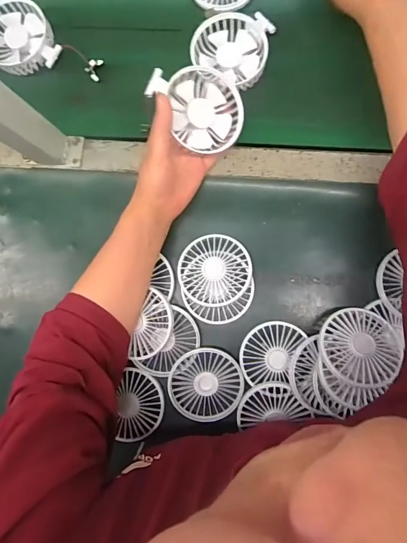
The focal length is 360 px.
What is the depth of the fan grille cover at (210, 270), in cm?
44.1
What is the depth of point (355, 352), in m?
0.392
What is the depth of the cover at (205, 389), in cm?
44.4
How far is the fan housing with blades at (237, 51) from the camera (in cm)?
44.7
